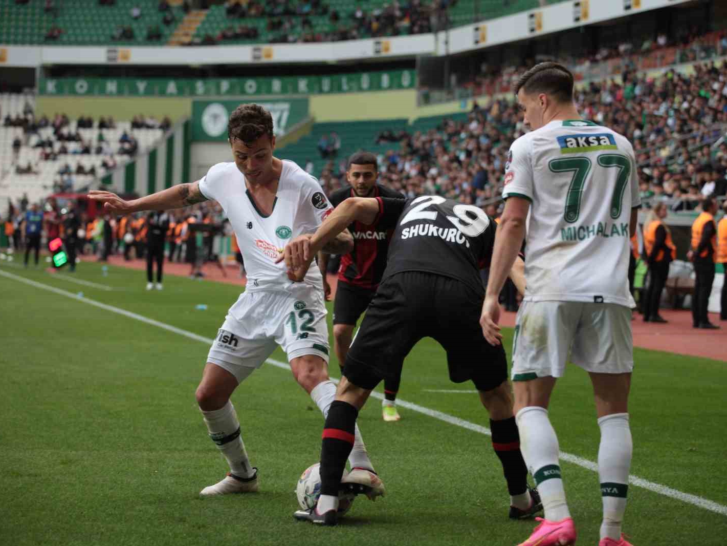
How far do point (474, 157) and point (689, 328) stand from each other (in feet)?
73.4

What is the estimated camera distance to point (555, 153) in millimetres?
4639

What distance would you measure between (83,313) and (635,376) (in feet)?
33.3

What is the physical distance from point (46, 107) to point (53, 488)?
203 ft

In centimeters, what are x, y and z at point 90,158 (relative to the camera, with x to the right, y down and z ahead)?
(-1539, -644, 6133)

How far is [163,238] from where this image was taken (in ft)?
85.8

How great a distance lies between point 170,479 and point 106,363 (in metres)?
5.94

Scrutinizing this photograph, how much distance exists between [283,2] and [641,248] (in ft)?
151

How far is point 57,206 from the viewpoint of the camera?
3413cm

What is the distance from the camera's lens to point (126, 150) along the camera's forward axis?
61124 mm

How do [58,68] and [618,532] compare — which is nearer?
[618,532]

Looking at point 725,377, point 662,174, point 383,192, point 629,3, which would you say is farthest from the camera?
point 629,3

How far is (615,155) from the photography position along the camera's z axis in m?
4.71

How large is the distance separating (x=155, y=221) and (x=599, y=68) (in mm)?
20984

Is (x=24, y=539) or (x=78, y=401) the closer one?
(x=24, y=539)

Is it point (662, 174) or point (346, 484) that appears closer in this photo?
point (346, 484)

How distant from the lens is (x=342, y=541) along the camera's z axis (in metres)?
5.01

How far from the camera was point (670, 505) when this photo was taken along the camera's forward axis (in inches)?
231

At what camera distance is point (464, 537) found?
513 cm

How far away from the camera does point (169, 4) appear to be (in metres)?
67.0

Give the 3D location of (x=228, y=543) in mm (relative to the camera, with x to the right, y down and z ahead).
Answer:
(-611, 1221, 4922)

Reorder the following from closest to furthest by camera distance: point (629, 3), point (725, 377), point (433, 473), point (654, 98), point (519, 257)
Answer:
point (519, 257)
point (433, 473)
point (725, 377)
point (654, 98)
point (629, 3)

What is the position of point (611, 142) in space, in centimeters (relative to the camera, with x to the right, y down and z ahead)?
(108, -57, 472)
